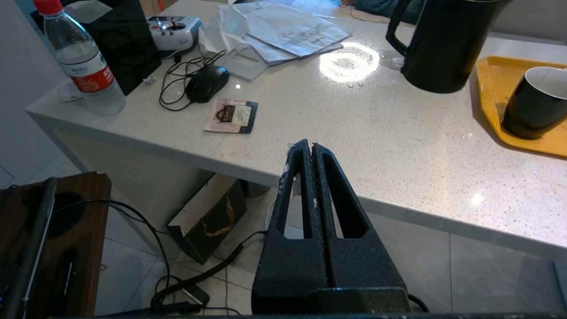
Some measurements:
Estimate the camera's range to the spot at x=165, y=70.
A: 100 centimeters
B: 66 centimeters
B
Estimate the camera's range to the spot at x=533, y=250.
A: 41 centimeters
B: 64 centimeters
A
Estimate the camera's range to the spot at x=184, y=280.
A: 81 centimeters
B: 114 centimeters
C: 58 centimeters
B
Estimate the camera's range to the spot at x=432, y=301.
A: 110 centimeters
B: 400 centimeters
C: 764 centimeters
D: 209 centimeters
A
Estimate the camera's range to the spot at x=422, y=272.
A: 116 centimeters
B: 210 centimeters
A
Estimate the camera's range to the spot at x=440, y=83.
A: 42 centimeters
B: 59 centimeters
B
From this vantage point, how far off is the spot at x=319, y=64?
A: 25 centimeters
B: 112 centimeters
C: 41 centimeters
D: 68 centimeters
D
